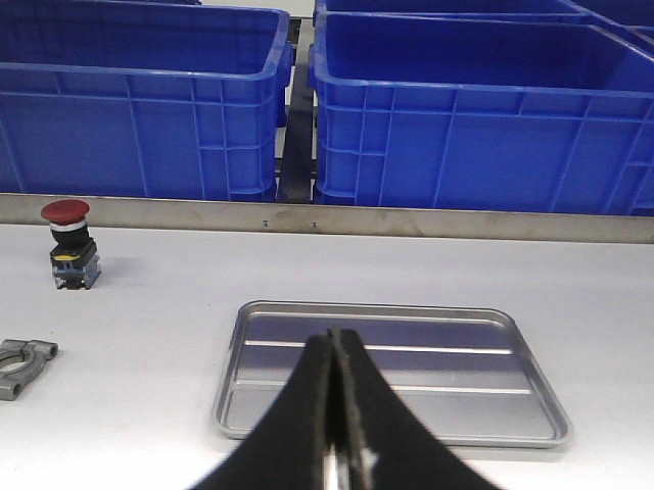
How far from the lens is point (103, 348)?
0.395 metres

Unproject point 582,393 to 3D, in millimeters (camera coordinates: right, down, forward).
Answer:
(191, 118, 375)

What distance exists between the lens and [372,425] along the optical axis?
7.6 cm

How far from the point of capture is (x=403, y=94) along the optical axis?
50.7cm

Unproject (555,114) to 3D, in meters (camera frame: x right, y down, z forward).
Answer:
(0.236, -0.121, 0.518)

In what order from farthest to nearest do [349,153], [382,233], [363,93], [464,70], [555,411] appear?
[464,70] > [382,233] > [349,153] > [363,93] > [555,411]

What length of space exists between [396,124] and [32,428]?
1.342 ft

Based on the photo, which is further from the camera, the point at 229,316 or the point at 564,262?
the point at 564,262

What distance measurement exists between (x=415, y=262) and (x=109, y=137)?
351 mm

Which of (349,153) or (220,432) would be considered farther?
(349,153)

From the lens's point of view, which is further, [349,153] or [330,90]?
[349,153]

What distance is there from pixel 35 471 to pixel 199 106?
0.348 meters

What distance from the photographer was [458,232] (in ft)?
1.937

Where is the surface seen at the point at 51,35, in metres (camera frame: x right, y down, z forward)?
(-0.408, -0.297, 0.760)

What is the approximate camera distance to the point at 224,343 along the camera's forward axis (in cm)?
40.7

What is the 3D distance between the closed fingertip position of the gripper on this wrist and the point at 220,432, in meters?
0.244

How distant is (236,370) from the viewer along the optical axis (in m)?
0.377

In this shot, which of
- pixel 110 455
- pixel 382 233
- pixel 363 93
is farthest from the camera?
pixel 382 233

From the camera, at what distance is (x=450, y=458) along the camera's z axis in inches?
2.66

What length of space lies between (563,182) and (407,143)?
18.2 cm

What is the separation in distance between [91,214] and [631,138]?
594mm

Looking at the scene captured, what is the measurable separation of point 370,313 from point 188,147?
267 mm

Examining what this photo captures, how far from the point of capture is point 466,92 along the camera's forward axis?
504 millimetres

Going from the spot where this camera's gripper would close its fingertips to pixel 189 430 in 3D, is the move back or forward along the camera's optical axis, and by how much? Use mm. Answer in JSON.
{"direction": "forward", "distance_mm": 212}

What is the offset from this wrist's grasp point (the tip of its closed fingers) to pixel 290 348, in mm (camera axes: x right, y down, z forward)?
(-30, 60, 285)

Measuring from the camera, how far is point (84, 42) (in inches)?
30.14

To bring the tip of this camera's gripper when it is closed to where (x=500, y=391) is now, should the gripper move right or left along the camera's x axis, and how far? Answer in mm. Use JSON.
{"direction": "right", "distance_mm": 125}
